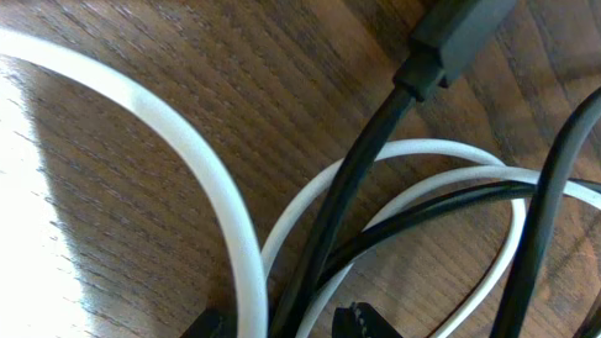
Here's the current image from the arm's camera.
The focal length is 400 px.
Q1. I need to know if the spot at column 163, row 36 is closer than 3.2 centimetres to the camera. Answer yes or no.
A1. no

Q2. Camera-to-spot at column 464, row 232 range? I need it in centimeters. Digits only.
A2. 10.7

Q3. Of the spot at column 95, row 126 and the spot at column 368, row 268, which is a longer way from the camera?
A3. spot at column 368, row 268

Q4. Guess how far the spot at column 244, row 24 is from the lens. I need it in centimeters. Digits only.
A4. 7.0

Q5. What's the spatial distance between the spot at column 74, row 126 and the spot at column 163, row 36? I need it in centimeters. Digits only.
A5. 2.2

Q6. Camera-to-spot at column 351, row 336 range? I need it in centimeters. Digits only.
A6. 8.3

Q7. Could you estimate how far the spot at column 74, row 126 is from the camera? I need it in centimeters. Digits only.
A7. 6.8

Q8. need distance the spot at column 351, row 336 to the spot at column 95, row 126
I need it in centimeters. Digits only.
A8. 6.5

